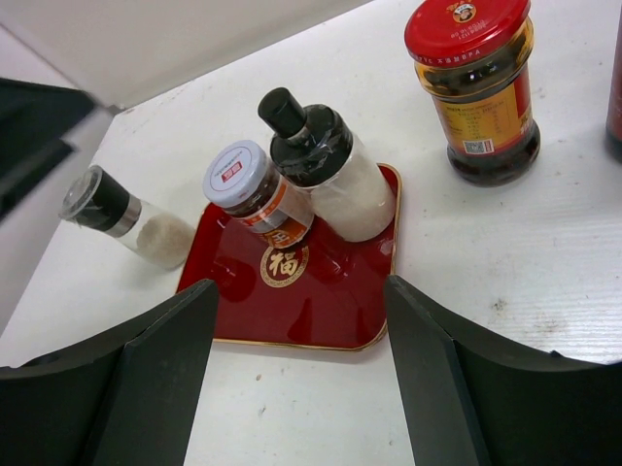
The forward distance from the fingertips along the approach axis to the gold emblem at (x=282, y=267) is 13.2cm.
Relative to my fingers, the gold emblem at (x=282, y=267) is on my left.
